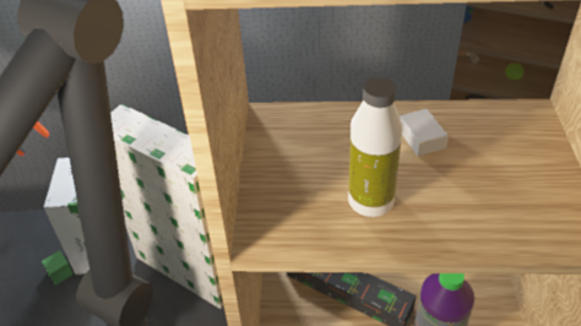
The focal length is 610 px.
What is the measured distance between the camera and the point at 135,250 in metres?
1.026

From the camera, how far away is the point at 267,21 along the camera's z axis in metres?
1.262

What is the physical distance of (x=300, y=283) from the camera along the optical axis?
983 millimetres

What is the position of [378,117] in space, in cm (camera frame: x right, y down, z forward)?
(8.2, -4.3, 57.4)

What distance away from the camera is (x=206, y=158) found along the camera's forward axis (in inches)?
20.51

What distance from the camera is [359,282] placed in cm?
93.7

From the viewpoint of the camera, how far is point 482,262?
623 mm

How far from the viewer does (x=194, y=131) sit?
49.8cm

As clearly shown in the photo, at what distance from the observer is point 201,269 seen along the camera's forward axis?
91.6cm

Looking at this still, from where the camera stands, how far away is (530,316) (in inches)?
35.30

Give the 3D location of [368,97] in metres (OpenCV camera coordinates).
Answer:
(0.072, -0.061, 0.564)

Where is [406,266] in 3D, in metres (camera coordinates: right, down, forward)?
(0.115, 0.103, 0.628)
